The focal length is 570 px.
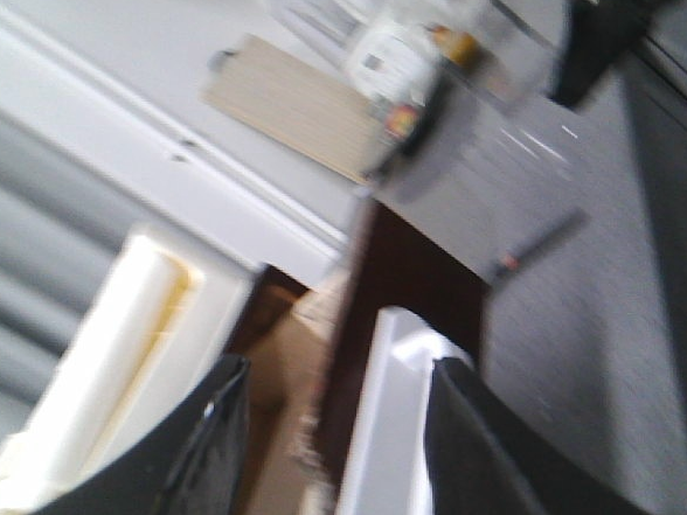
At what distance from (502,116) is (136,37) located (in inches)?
31.04

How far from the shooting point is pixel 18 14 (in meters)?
1.006

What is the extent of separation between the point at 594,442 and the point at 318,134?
0.883m

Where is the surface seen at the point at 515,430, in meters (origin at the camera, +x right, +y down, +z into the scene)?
(0.025, 0.025, 0.087)

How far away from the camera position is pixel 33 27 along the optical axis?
0.998 m

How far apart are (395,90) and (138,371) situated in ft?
2.524

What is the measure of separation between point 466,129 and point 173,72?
2.171ft

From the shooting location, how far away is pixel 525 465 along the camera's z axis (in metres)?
0.077

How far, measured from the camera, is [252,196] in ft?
3.773

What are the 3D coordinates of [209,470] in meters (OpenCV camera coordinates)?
(-0.018, 0.029, 0.080)

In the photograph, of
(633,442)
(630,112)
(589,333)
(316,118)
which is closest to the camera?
(633,442)

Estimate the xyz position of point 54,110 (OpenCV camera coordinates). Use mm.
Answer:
(-513, -262, 1016)

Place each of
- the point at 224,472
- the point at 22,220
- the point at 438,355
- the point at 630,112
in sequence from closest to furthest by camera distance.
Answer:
the point at 224,472, the point at 438,355, the point at 630,112, the point at 22,220

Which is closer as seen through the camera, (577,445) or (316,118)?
(577,445)

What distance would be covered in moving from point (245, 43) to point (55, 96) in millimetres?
397

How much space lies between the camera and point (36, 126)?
98.7 centimetres

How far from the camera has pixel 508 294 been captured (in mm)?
512

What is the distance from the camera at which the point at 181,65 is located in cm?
119.6

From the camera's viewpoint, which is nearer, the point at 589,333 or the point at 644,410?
the point at 644,410

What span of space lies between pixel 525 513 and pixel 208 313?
0.926ft

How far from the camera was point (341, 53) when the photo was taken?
40.97 inches

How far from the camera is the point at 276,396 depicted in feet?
1.355

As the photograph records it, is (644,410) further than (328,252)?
No
